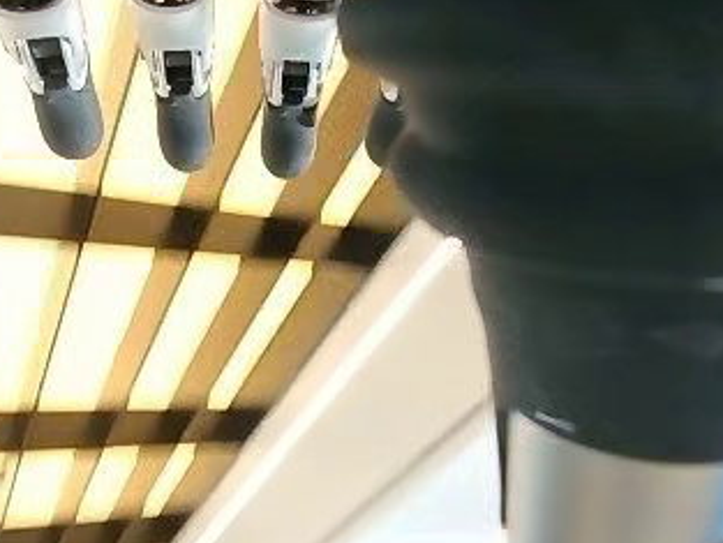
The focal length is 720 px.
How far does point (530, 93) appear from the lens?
6.1 cm

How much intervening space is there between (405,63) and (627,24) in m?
0.018

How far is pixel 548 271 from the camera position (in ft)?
0.220

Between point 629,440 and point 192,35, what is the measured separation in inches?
4.76

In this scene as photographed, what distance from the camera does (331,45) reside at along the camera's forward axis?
0.525ft

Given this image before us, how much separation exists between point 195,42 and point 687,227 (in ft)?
0.402

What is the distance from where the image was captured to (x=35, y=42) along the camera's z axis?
0.135m

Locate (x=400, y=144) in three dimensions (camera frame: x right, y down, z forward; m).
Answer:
(0.004, -0.013, 0.075)

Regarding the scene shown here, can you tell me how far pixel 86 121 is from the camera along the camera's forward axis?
0.162 metres

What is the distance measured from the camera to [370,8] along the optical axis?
0.214 feet

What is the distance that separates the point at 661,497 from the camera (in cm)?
7.6

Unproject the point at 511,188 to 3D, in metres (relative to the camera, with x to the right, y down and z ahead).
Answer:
(0.012, -0.007, 0.065)

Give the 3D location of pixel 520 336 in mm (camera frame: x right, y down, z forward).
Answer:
(15, 6, 74)

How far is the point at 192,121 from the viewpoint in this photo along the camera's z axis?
0.179 meters

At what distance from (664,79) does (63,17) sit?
11.3 centimetres

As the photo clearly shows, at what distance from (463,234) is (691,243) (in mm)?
19

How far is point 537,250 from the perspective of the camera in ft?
0.218

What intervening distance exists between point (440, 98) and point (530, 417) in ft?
0.114
